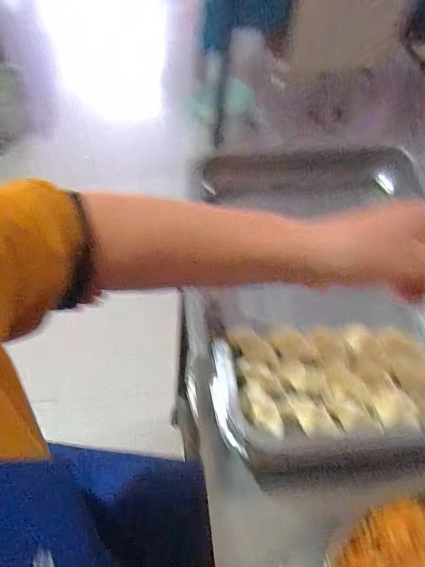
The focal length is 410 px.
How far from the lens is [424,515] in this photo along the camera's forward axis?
0.348 m

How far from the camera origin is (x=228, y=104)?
1.922 m

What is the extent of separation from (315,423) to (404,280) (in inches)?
5.56

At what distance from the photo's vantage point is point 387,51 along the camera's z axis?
5.925ft

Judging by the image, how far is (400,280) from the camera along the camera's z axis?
347mm

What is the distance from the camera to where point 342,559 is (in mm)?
315

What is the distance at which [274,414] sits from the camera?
0.372 meters

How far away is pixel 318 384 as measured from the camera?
1.307ft

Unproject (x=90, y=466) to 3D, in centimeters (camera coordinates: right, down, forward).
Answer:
(-15.7, 24.0, 45.9)

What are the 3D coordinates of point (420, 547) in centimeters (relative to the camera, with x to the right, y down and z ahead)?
(17.1, 22.8, 32.6)

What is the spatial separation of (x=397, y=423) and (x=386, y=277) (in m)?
0.136

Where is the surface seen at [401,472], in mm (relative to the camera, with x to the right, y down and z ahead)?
(177, 191, 389)

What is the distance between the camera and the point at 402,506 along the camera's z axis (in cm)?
34.6

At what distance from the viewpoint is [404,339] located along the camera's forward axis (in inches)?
17.25
